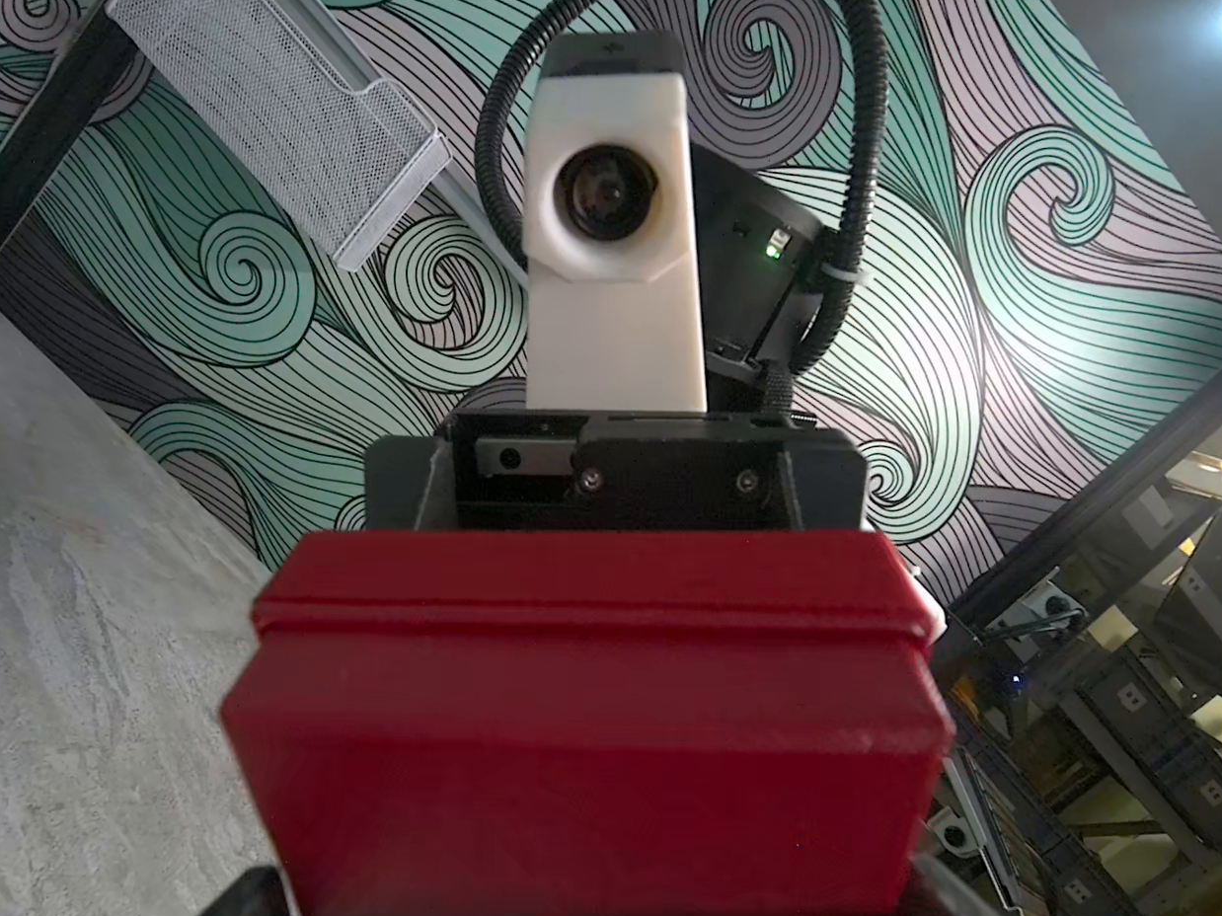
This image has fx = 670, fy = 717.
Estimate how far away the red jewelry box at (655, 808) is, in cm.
8.6
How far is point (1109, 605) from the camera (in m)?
0.648
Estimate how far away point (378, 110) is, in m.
0.586
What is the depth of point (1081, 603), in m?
0.667
